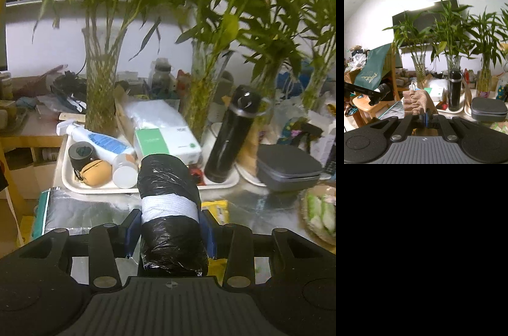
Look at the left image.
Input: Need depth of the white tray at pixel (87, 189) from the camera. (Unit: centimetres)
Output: 44.4 centimetres.
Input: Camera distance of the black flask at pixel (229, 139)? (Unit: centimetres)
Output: Maybe 48.2 centimetres.
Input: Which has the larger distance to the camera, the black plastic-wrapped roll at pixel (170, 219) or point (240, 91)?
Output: Point (240, 91).
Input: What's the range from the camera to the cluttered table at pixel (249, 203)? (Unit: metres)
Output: About 0.520 metres.
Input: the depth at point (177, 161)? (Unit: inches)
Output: Estimated at 6.9 inches.
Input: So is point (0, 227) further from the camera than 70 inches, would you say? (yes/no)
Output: no
